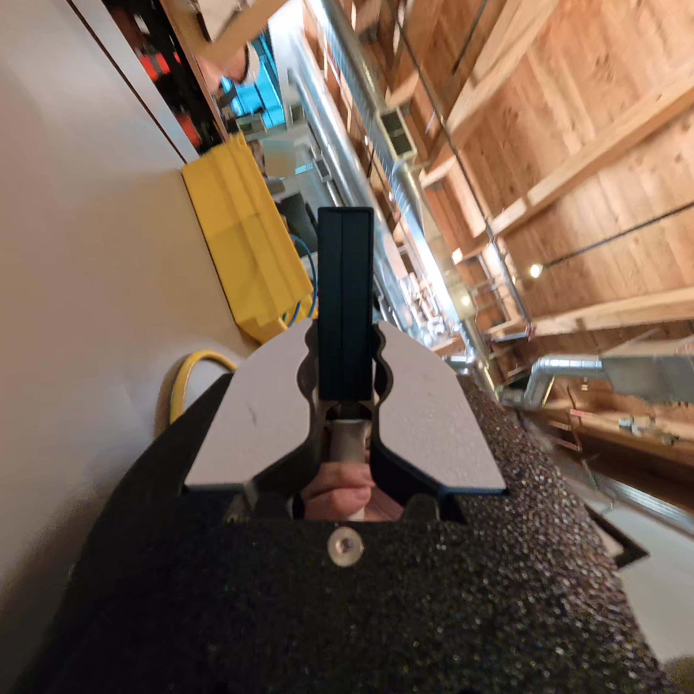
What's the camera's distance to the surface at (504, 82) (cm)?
285.3
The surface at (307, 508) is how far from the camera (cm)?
18.2
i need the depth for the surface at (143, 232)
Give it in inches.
8.3
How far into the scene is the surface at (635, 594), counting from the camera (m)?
2.181
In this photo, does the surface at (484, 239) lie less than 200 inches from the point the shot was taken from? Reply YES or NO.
YES
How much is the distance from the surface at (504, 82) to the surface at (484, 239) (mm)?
1461
